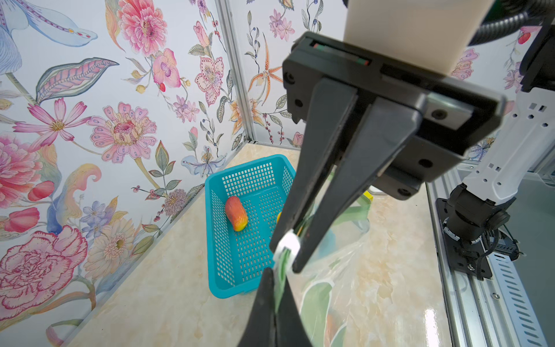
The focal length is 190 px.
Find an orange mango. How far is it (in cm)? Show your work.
Location: (236, 212)
Opposite edges: (228, 198), (244, 228)
Apparent size = sqrt((244 - 228)**2 + (228 - 198)**2) = 34 px
Actual size ~ 10.3 cm
Depth = focal length * actual size / apparent size = 190 * 10.3 / 34 = 57.6 cm
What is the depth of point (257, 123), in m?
0.950
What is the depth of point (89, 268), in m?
0.456
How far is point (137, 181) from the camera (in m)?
0.529
